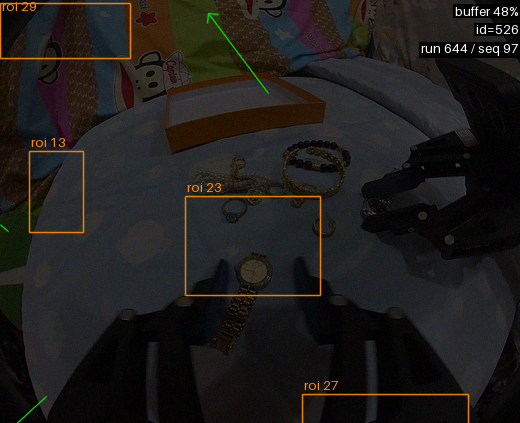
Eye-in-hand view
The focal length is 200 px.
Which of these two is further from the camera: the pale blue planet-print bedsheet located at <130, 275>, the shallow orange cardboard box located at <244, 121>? the shallow orange cardboard box
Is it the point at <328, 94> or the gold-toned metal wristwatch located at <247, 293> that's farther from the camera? the point at <328, 94>
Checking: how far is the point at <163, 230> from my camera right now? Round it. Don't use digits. fourteen centimetres
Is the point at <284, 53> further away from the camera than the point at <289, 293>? yes
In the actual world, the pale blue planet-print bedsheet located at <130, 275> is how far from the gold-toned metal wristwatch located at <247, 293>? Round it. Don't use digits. nine centimetres
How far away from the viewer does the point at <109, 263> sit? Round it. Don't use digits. twelve centimetres
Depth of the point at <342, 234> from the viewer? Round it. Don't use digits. fourteen centimetres
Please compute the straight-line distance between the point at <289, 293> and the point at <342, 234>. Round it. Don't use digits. six centimetres
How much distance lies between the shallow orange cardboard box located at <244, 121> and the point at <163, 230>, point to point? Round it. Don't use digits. fifteen centimetres
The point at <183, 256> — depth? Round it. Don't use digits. thirteen centimetres
